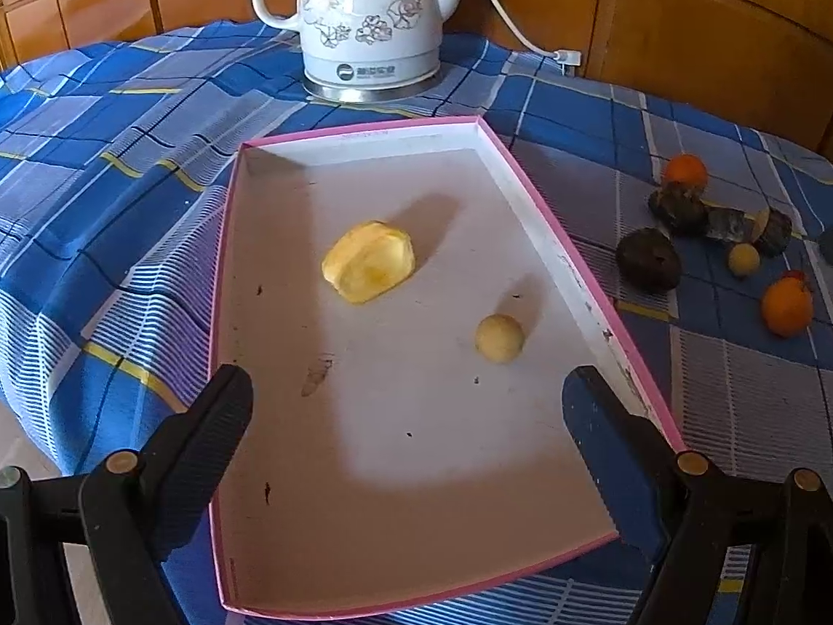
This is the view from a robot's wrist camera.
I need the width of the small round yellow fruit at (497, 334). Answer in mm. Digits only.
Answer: 24
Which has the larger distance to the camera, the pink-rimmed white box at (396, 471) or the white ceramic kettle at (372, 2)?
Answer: white ceramic kettle
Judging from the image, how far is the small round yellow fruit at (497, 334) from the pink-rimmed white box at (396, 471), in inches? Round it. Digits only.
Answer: 3
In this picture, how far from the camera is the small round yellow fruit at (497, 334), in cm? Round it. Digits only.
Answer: 20
